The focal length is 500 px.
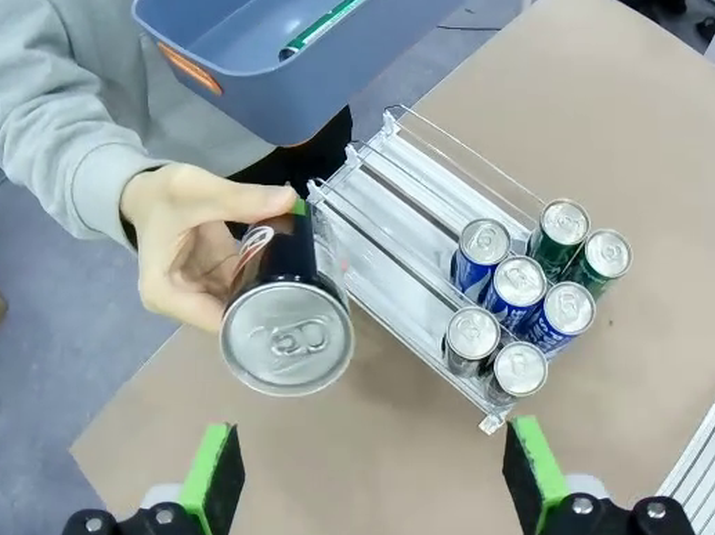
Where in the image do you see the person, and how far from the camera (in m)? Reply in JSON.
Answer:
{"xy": [54, 93], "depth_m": 0.380}

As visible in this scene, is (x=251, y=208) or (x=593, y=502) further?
(x=251, y=208)

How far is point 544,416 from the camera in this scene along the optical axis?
539mm

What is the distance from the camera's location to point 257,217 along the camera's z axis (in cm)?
27.2

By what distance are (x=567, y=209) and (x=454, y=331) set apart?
17.2 cm

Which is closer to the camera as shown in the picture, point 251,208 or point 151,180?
point 251,208

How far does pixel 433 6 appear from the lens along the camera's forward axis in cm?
39.0

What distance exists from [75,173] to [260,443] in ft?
1.251

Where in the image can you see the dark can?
(286, 338)

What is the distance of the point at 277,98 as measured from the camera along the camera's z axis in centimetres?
33.9

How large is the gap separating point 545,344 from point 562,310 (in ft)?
0.197

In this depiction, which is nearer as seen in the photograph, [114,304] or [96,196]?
[96,196]

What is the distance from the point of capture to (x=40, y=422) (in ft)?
4.893

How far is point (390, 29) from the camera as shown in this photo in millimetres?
368

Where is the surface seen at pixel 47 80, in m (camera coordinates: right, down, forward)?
(-0.282, -0.170, 0.370)

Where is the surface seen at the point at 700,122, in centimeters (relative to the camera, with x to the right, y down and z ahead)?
(55.5, -23.9, 65.1)

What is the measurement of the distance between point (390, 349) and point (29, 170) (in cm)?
43.5

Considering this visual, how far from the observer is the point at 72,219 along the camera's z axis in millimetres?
340

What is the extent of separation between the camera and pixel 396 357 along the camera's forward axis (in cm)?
58.6
